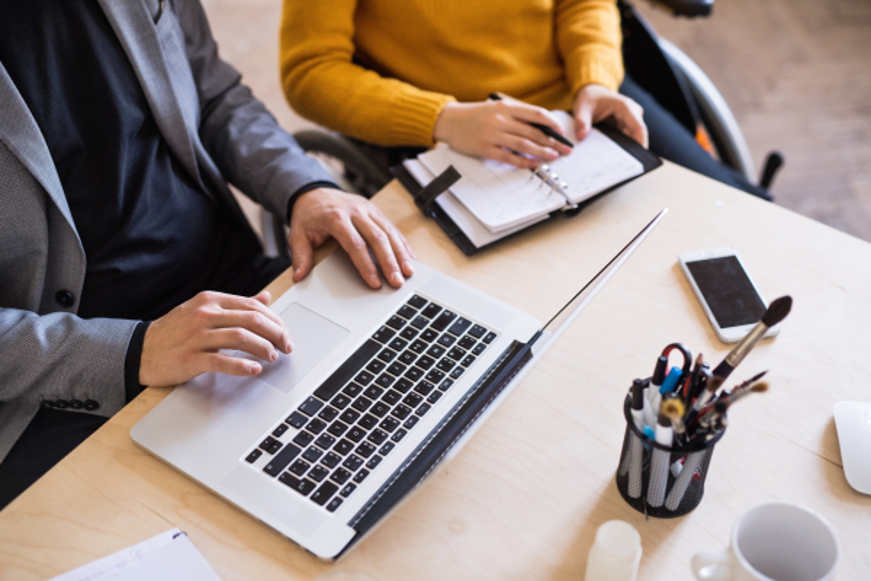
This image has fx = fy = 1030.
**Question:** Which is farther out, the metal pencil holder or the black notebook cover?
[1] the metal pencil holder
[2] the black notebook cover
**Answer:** 2

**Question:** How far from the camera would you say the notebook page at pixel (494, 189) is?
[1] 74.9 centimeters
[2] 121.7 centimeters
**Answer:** 2

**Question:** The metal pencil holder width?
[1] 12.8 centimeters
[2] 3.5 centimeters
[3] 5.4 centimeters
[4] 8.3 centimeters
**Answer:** 4

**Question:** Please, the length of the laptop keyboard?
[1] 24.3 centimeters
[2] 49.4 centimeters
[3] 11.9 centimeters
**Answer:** 1

